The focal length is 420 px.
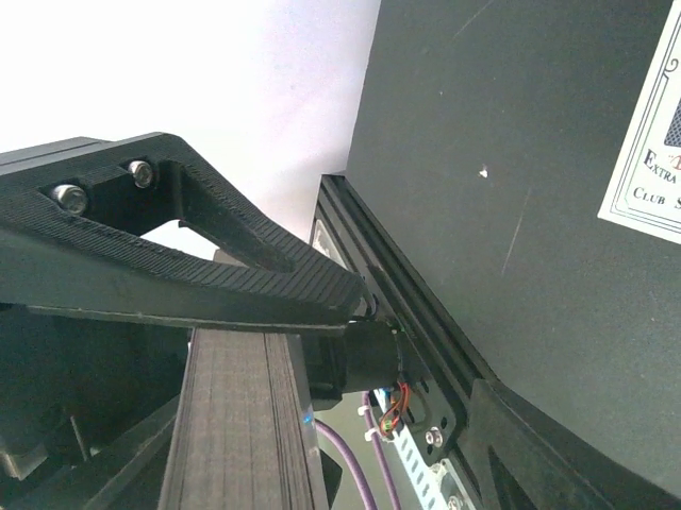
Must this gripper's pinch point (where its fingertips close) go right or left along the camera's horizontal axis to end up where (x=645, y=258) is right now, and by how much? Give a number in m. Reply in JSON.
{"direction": "right", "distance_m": 0.138}

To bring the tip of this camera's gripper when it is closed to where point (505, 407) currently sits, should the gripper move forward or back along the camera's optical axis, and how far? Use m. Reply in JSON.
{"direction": "back", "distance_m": 0.021}

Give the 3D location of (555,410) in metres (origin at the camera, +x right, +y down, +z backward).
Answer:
(0.125, 0.088, -0.235)

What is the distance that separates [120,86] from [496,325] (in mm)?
477

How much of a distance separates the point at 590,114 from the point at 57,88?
52.1 centimetres

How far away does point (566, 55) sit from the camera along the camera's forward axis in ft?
0.737

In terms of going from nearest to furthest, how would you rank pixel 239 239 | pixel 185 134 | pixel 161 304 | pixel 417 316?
1. pixel 161 304
2. pixel 239 239
3. pixel 417 316
4. pixel 185 134

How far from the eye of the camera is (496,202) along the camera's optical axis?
278 mm

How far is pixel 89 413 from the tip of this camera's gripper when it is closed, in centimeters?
8.1

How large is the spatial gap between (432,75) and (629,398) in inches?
10.83

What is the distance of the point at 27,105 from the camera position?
0.462m

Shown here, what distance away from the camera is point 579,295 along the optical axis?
219mm

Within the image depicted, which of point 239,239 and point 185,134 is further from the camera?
point 185,134

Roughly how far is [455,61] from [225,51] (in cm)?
29.5

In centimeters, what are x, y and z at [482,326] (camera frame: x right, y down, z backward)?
(10.4, 5.0, -29.4)

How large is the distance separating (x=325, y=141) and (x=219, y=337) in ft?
1.749

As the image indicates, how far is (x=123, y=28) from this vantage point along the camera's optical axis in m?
0.448

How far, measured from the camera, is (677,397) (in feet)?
0.576

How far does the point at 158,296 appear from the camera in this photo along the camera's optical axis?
0.285 feet

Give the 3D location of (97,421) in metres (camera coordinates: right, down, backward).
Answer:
(-0.072, 0.050, -0.125)

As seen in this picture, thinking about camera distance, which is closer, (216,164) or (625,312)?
(625,312)

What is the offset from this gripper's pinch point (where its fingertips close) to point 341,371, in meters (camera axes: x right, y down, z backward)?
(0.001, 0.059, -0.240)

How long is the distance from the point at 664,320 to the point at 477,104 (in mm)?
185

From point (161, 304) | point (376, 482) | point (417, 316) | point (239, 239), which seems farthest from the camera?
point (376, 482)

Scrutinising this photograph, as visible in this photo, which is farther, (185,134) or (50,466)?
(185,134)

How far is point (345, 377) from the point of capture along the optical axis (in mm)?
340

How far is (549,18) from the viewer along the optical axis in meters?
0.235
